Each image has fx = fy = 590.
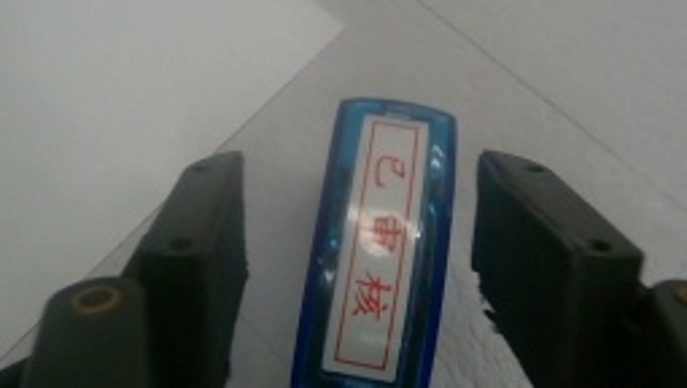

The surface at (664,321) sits 6.7 cm from the camera.
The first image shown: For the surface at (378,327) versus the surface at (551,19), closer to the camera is the surface at (378,327).
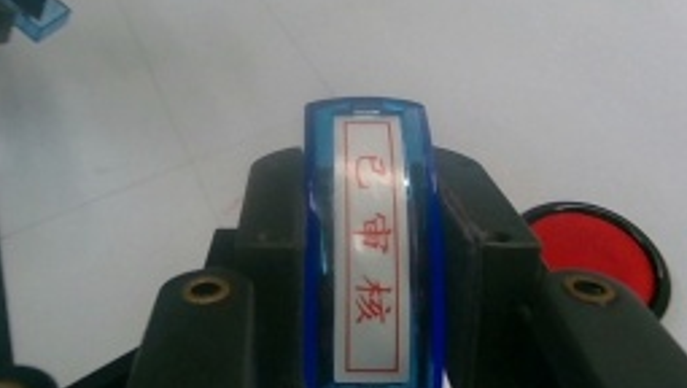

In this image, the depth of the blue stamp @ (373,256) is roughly 8.9 cm.
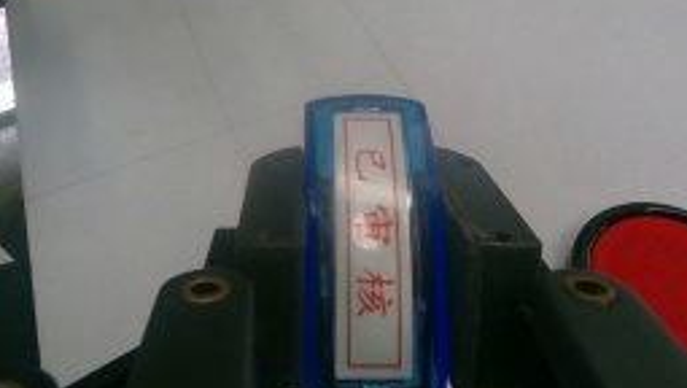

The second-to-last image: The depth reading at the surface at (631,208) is 28.9 cm.
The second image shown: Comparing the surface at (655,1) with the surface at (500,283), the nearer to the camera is the surface at (500,283).
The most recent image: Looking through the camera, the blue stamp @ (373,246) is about 8.8 cm away.
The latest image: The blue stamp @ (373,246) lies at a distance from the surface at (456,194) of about 1.5 cm.
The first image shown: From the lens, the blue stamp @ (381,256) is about 10.8 cm away.
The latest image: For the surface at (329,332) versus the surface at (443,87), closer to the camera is the surface at (329,332).
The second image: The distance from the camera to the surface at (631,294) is 7.3 cm.
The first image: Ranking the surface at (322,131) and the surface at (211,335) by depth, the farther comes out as the surface at (322,131).
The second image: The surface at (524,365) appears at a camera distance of 8.0 cm.
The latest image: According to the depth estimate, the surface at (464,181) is 9.5 cm from the camera.
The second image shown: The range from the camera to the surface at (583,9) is 38.3 cm.
